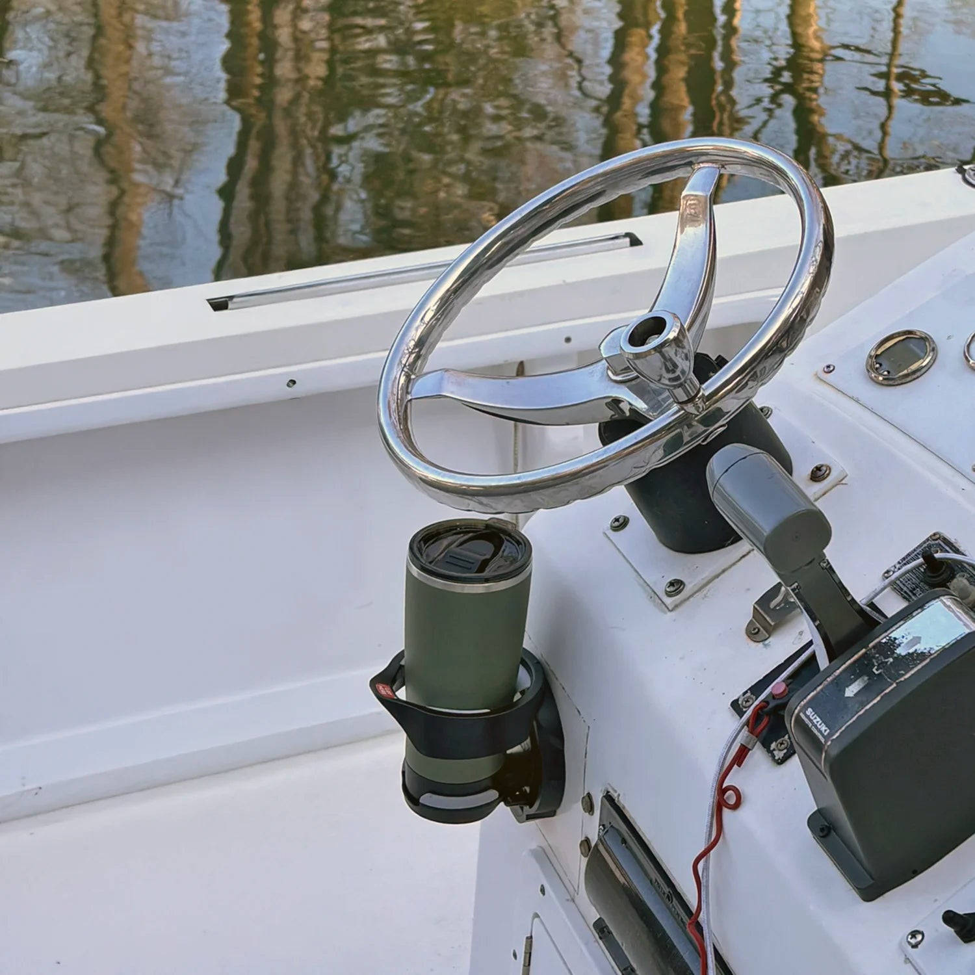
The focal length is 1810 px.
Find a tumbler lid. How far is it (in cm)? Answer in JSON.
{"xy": [471, 550], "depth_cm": 128.7}
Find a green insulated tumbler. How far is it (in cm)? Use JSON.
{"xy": [462, 647], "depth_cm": 124.5}
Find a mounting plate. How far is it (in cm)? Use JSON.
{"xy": [723, 559], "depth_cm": 126.9}
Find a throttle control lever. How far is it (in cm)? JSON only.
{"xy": [788, 541], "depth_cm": 103.3}
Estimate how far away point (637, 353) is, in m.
1.07
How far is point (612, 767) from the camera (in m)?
1.27
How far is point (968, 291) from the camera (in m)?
1.32
